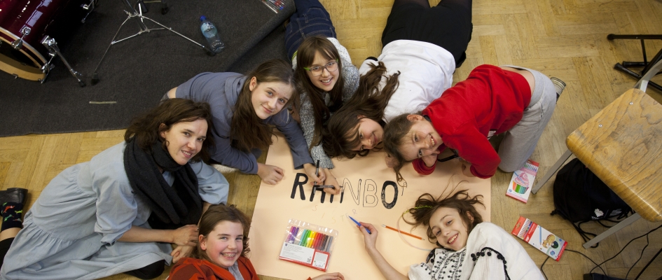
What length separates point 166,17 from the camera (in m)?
2.46

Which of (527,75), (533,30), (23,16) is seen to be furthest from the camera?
(533,30)

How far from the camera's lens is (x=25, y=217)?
1613 mm

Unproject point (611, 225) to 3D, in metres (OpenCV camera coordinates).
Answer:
(1.24, 0.37, 1.71)

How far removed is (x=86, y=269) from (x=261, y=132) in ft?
3.09

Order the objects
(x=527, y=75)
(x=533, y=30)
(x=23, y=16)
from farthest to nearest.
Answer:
1. (x=533, y=30)
2. (x=23, y=16)
3. (x=527, y=75)

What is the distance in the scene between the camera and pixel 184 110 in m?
1.41

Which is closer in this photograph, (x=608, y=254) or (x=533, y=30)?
(x=608, y=254)

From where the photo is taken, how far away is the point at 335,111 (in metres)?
1.86

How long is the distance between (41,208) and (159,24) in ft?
3.89

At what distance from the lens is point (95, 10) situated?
8.27 ft

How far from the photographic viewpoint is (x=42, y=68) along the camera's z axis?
2.10 metres

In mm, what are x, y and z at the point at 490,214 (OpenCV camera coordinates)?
(708, 332, 1729)

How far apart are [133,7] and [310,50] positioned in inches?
60.9

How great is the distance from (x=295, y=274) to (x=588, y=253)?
1258 millimetres

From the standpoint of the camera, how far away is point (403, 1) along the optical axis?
2148 millimetres

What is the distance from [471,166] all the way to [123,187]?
4.62 ft

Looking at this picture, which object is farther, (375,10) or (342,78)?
(375,10)

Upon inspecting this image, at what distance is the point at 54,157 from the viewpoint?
2039 millimetres

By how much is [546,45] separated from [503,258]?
53.7 inches

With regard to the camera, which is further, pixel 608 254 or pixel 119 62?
pixel 119 62

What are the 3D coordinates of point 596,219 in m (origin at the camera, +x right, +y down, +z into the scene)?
(1.13, 0.34, 1.65)

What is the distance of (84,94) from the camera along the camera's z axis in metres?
2.23
